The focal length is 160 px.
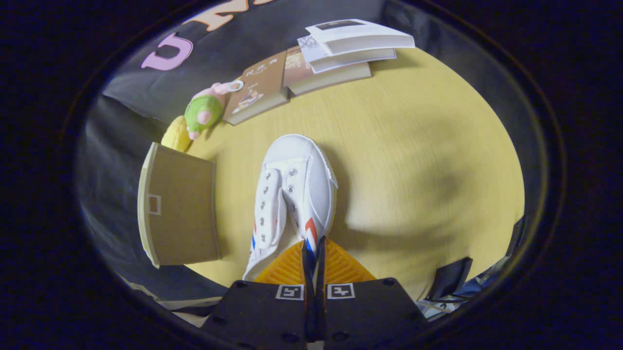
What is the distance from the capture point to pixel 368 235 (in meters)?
0.197

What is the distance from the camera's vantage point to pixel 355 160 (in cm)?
22.3

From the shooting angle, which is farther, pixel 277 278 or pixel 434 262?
pixel 434 262

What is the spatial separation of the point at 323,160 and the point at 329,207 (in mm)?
55

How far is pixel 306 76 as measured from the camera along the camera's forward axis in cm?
24.4

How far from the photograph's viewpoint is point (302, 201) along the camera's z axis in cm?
14.9

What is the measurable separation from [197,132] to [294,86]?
336mm

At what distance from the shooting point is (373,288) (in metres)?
0.061

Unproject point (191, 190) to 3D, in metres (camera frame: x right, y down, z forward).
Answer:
(-0.265, 0.024, 0.266)

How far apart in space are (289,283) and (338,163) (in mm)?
192

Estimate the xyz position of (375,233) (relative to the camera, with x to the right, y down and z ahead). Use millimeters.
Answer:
(80, 81, 195)

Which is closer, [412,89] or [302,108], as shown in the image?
[412,89]

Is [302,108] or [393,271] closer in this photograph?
[393,271]

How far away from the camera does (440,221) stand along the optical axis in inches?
6.35

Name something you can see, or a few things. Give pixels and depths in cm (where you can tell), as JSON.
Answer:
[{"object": "white shoe", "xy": [292, 194], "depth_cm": 15.8}, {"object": "cardboard storage box", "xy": [177, 209]}]

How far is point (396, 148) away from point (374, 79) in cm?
16.3

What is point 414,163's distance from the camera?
0.624ft

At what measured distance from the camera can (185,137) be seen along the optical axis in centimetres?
43.4
